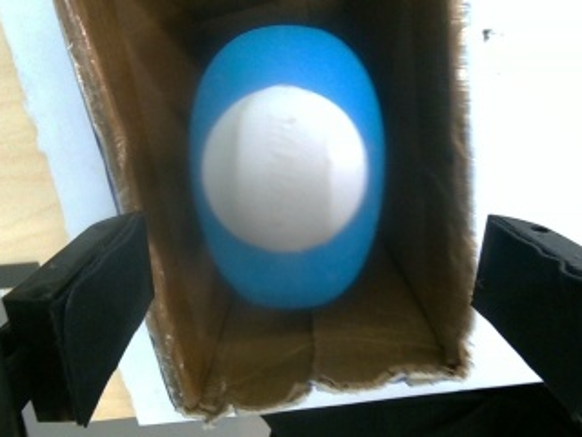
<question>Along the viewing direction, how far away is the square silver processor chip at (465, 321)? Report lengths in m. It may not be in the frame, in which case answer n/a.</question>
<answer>n/a</answer>
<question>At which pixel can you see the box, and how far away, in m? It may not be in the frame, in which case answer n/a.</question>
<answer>(421, 192), 0.132m</answer>
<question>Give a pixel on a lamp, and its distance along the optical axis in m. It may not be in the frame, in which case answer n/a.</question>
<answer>n/a</answer>
